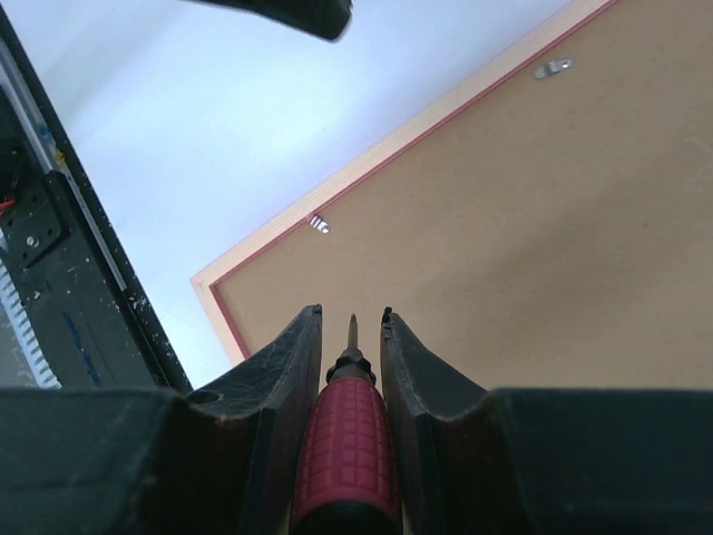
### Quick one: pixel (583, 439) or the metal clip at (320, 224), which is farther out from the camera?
the metal clip at (320, 224)

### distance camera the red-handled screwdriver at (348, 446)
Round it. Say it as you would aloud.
nine centimetres

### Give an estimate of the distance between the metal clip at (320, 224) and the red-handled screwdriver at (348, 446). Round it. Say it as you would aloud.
twenty-five centimetres

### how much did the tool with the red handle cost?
can't tell from the photo

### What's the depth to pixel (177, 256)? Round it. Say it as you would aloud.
thirty-eight centimetres

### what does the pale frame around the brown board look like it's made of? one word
wood

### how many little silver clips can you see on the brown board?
two of them

